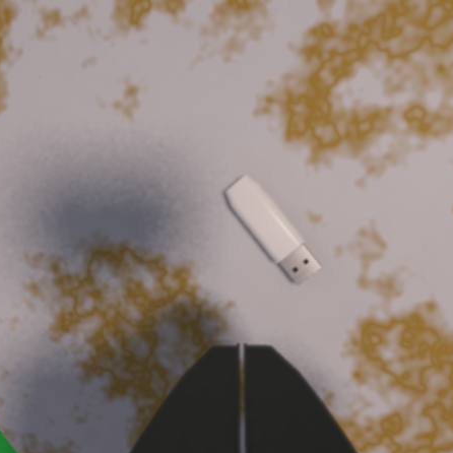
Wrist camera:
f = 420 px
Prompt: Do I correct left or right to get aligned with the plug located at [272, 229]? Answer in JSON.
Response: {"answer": "right"}

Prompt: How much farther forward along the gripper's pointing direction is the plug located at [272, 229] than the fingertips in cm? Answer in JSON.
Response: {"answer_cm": 6.3}

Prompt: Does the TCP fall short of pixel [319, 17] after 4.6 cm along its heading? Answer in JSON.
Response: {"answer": true}

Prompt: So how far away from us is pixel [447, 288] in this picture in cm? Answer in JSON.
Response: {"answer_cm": 16.1}

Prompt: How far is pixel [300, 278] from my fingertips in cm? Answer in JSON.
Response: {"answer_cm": 6.2}

